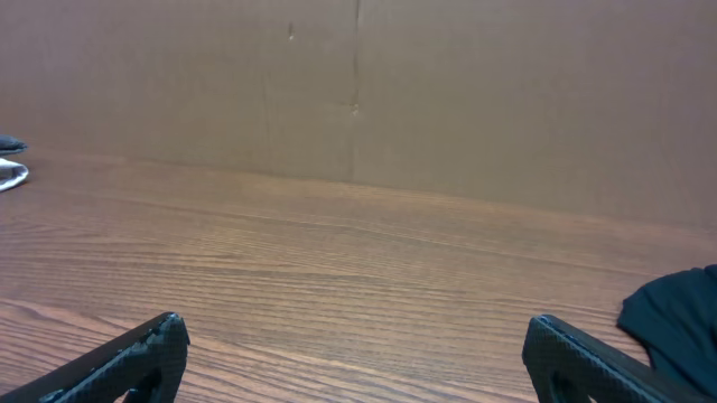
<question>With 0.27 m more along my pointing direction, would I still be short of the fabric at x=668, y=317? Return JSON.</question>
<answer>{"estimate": false}</answer>
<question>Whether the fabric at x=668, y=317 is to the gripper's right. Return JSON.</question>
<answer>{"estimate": true}</answer>
